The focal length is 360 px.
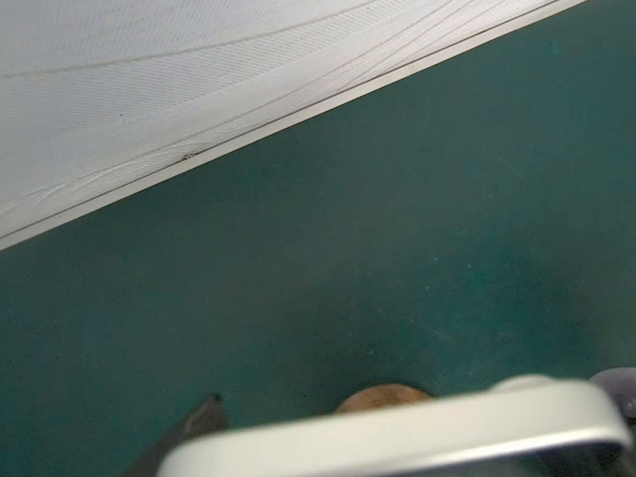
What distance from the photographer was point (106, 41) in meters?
0.204

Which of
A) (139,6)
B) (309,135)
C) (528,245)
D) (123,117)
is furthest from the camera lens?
(309,135)

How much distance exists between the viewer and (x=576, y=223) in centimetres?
22.0

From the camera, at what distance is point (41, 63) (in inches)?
8.10

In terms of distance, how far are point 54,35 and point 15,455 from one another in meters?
0.224

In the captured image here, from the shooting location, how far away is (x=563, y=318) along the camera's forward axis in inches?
8.21

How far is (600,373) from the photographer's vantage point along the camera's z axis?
0.646 feet

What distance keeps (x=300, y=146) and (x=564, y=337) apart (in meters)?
0.219

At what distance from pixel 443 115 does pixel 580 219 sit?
121 millimetres

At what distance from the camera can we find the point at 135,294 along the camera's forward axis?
0.891ft

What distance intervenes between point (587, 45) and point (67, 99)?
0.360m

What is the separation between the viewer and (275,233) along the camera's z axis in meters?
0.262

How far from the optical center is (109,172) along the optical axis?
0.282 meters

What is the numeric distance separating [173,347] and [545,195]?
266 mm

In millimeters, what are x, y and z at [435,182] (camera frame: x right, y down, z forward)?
(85, -38, 247)

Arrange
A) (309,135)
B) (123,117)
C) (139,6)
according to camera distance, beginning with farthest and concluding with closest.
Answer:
(309,135) → (123,117) → (139,6)

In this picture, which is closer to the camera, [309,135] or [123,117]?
[123,117]

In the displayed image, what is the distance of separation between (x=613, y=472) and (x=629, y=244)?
0.225 m

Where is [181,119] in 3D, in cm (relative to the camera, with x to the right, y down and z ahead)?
(-8.8, -7.5, 26.2)

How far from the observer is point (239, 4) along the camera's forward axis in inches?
8.04

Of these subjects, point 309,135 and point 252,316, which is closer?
point 252,316

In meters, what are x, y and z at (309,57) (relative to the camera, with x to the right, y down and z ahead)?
(-0.004, -0.116, 0.247)

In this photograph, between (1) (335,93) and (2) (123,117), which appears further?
(1) (335,93)
